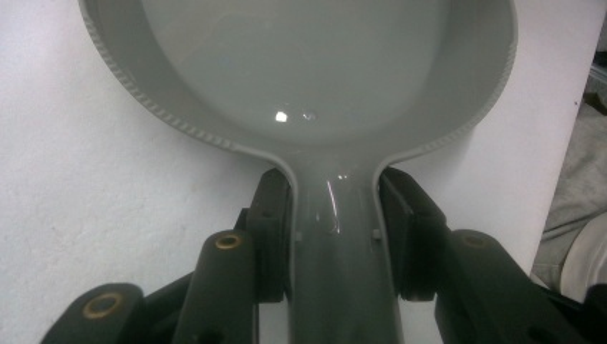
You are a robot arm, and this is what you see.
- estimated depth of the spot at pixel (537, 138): 157 mm
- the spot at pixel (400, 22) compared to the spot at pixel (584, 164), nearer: the spot at pixel (400, 22)
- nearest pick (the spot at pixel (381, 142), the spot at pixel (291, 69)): the spot at pixel (381, 142)
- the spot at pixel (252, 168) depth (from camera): 122 mm
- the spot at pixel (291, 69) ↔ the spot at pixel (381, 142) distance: 54 mm
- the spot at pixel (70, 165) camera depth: 120 mm
